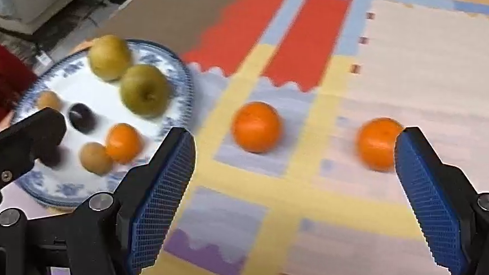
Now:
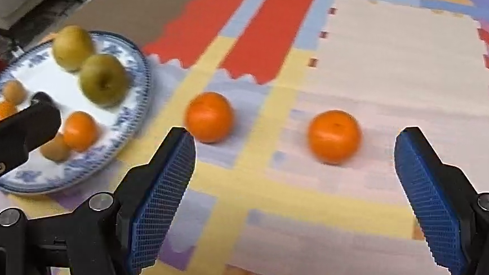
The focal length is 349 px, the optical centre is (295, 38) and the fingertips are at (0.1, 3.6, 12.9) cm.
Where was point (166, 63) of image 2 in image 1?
[207, 72]
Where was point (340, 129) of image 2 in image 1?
[389, 137]
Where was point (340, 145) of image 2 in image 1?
[388, 152]
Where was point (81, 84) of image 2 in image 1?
[122, 95]
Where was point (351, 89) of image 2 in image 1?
[393, 96]
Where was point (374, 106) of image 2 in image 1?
[417, 112]
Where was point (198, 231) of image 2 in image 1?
[250, 241]
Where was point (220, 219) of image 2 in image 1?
[272, 229]
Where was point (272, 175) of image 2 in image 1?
[322, 183]
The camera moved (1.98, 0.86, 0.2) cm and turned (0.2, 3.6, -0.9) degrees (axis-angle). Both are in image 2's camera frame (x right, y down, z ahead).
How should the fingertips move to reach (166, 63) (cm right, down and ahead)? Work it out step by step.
Same point in image 1: (207, 72)
Lens distortion: too large to triangulate
Estimated depth ≈ 34.7 cm
Right of the camera ≈ -13.5 cm
Down from the camera ≈ 2.7 cm
From the fingertips = (right, down, depth) - fingertips = (-13.5, 2.7, 34.7) - (0.1, 3.6, 12.9) = (-13.6, -0.9, 21.8) cm
Between the fingers? no
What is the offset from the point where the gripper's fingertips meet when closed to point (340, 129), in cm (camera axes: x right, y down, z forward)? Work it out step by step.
Same point in image 1: (389, 137)
Lens distortion: too large to triangulate
Estimated depth ≈ 24.1 cm
Right of the camera ≈ 3.2 cm
Down from the camera ≈ 6.5 cm
From the fingertips = (right, down, depth) - fingertips = (3.2, 6.5, 24.1) - (0.1, 3.6, 12.9) = (3.1, 2.9, 11.2) cm
Between the fingers? no
